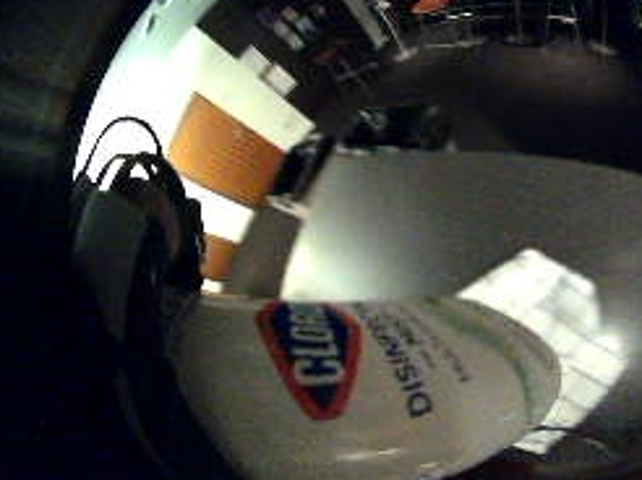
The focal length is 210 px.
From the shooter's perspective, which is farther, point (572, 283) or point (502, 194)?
point (502, 194)

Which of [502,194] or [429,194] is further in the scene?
[429,194]

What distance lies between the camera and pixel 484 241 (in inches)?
12.61

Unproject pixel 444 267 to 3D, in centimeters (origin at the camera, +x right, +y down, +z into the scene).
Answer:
(24.1, 6.1, 37.5)

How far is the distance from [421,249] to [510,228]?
0.197 m

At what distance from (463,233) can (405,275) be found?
0.514ft

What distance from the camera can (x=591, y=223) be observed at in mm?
146

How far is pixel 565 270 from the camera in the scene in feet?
0.583

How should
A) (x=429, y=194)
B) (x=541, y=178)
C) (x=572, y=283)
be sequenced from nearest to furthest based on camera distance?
(x=572, y=283) < (x=541, y=178) < (x=429, y=194)

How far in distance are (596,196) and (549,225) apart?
0.399 ft

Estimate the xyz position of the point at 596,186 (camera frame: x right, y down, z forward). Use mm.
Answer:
(470, -83, 134)

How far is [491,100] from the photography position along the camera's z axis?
1.263 m

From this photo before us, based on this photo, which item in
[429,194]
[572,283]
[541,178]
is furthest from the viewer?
[429,194]

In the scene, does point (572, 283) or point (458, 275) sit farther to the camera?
point (458, 275)

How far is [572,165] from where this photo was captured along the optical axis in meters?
0.178

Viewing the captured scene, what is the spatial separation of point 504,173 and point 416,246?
26.0 centimetres

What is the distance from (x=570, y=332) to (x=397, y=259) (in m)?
0.391

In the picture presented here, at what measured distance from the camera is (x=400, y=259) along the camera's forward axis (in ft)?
1.534

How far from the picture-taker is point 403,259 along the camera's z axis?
463mm

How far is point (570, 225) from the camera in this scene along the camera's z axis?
7.19 inches

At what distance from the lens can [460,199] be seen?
0.385 meters

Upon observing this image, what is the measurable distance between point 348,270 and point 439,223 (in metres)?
0.286

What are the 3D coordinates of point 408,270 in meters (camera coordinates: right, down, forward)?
(0.188, 0.070, 0.443)
